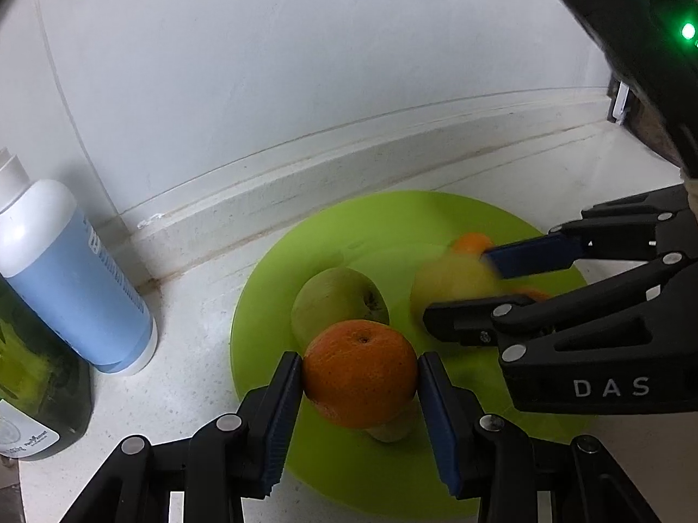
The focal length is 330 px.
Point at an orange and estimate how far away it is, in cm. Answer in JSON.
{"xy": [358, 366], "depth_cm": 10.4}
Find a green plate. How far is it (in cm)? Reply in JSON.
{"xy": [380, 236], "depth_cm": 23.6}
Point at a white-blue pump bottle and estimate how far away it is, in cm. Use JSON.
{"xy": [105, 304], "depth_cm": 14.5}
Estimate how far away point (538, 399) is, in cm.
7.5
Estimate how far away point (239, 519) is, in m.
0.050
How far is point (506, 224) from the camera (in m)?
0.227
